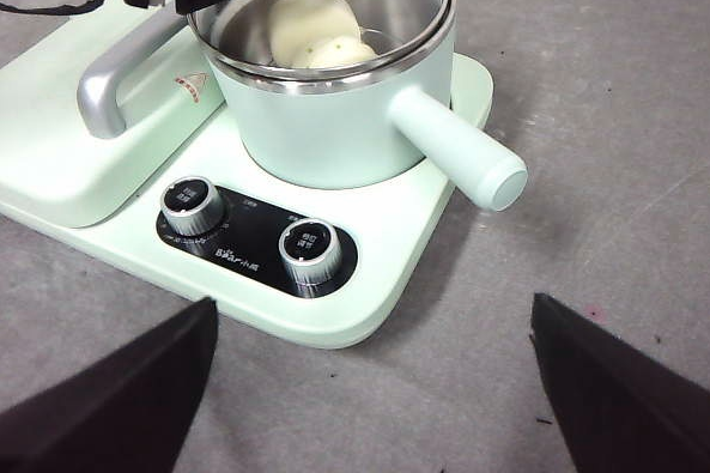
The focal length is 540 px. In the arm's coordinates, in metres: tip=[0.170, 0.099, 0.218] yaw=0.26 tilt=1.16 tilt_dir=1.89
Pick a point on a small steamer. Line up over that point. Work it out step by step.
Small steamer: at (339, 126)
Going straight down, the gripper lands: below the picture
Offset right in the picture: about -0.031 m
Offset up in the picture: about 0.173 m
Picture right, in the arm's axes = (cos(yaw), sin(yaw)) = (cos(0.26), sin(0.26)) = (0.966, 0.257)
Picture up, in the arm's axes = (-sin(yaw), cos(yaw)) = (-0.257, 0.966)
Move = offset right * picture right + offset up * picture up = -0.031 * (0.966, 0.257) + 0.173 * (-0.257, 0.966) = (-0.074, 0.159) m
New position = tip + move = (0.170, 0.099) + (-0.074, 0.159) = (0.096, 0.258) m
Distance to move = sqrt((-0.074)^2 + 0.159^2) = 0.175 m
Already lined up (within 0.02 m)? 0.175 >= 0.02, so no
